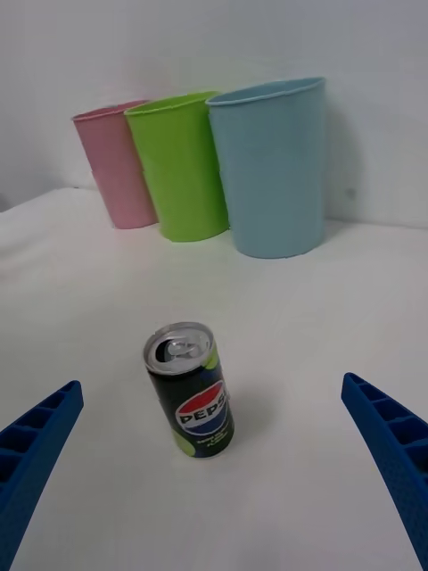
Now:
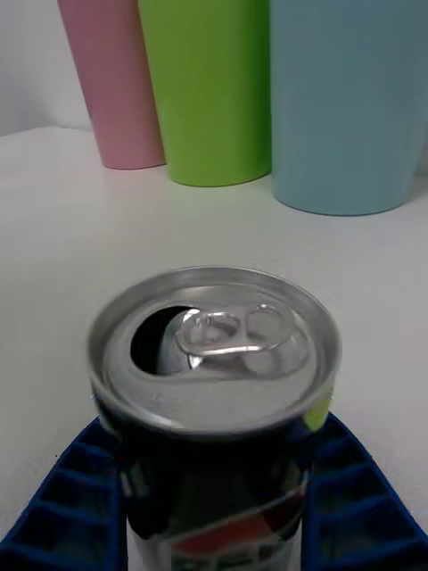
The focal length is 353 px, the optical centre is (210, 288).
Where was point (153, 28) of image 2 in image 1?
[142, 146]
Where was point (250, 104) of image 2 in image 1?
[211, 185]
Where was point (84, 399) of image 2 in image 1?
[122, 381]
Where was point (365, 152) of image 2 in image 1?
[281, 220]
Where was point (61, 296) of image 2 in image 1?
[101, 329]
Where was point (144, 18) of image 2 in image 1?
[135, 139]
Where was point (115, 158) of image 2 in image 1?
[121, 221]
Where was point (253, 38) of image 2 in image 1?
[208, 146]
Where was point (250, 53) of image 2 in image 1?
[206, 155]
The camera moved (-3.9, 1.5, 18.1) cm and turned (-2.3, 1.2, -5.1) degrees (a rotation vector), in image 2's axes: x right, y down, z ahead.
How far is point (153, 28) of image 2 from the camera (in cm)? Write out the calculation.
Match in image 1: (142, 146)
Lens distortion: small
Corrected for the turn = (142, 146) rotated by (2.3, -1.2, 5.1) degrees = (147, 123)
Parallax in y = 123 - 28 = 95 px
Pixels from centre = 123 - 288 = -165 px
Depth = (focal length * move down - pixels from centre * move ahead) / parallax = (353 * 1.5 - (-165) * 18.1) / 95 = (529.5 - (-2986.5)) / 95 = 3516 / 95 = 37.0 cm
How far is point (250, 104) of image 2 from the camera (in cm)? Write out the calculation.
Match in image 1: (211, 185)
Lens distortion: small
Corrected for the turn = (211, 185) rotated by (2.3, -1.2, 5.1) degrees = (213, 170)
Parallax in y = 170 - 104 = 66 px
Pixels from centre = 170 - 288 = -118 px
Depth = (focal length * move down - pixels from centre * move ahead) / parallax = (353 * 1.5 - (-118) * 18.1) / 66 = (529.5 - (-2135.8)) / 66 = 2665.3 / 66 = 40.4 cm
